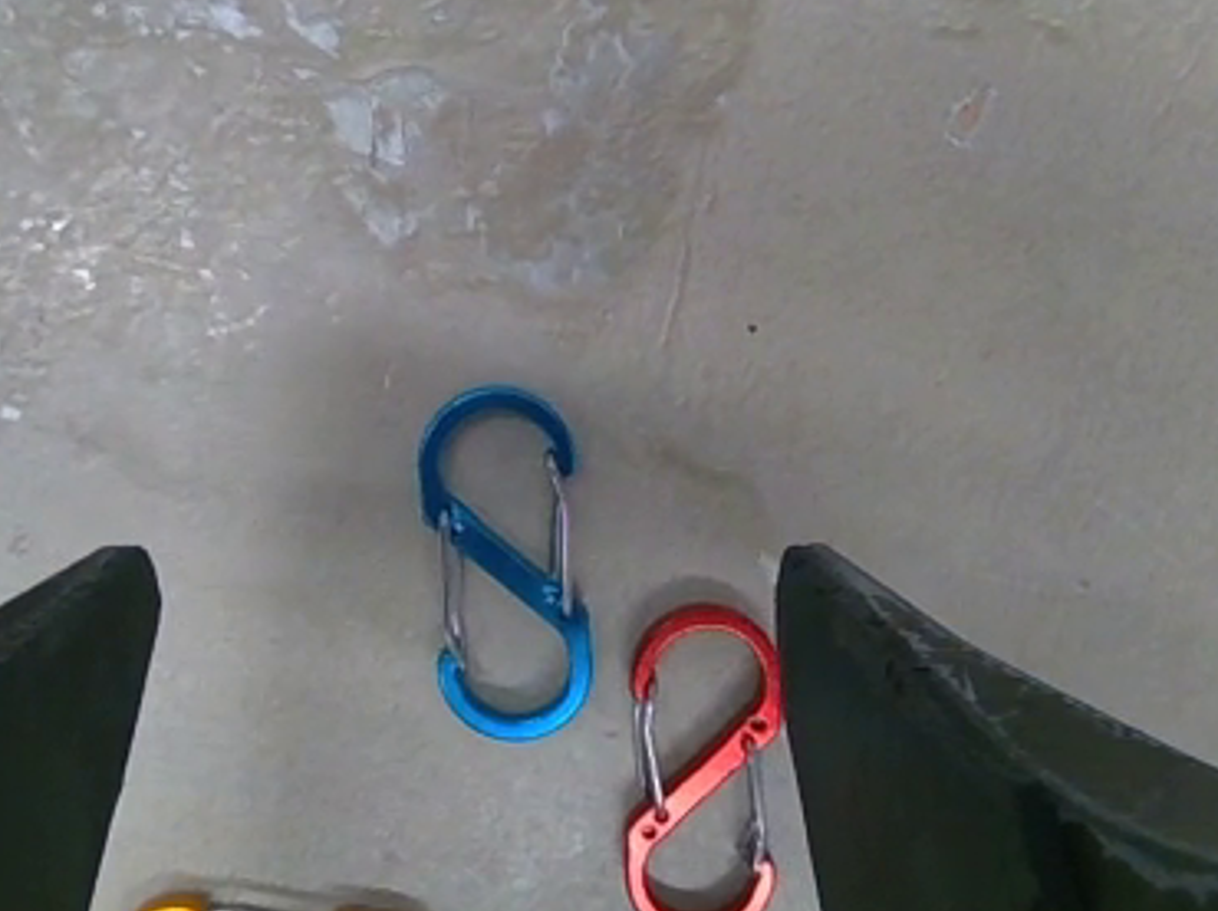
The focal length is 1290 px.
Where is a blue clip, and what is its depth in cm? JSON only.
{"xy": [469, 537], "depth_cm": 18.4}
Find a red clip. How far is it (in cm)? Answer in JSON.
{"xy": [755, 728], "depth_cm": 18.8}
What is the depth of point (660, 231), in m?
0.18
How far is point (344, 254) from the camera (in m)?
0.18
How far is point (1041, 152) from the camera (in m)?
0.18
